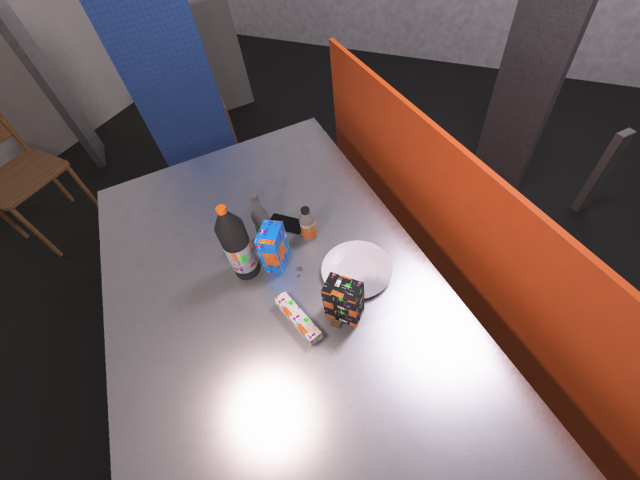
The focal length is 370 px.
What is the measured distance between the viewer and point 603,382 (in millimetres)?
876

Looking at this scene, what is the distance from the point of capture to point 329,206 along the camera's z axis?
143.4 cm

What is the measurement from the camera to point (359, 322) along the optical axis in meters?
1.11

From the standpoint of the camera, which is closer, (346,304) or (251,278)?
(346,304)

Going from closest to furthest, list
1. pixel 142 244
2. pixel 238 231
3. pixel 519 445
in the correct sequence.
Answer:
pixel 519 445, pixel 238 231, pixel 142 244

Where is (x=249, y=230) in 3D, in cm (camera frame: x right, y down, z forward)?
(-27.0, -3.5, 139.6)

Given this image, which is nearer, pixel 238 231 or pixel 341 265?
pixel 238 231

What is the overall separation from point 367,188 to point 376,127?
0.25 m

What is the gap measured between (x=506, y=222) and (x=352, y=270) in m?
0.49

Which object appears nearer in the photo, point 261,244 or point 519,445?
point 519,445

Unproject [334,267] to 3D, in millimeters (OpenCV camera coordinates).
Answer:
(50, 94, 1241)

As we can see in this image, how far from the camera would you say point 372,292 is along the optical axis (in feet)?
3.79

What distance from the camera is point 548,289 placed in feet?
3.05

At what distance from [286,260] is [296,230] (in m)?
0.15

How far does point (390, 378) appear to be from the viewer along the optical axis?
999mm

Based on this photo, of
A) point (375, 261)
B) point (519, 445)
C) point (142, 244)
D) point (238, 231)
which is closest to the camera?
point (519, 445)

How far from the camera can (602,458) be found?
984mm

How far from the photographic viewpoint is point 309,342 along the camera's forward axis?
107.2 cm

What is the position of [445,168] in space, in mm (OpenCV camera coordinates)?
(393, -225, 1150)

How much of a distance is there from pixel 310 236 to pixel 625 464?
1.06m

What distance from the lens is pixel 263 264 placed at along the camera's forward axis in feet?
4.03

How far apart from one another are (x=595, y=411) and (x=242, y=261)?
1.05 m

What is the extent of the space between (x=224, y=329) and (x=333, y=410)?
0.42 metres
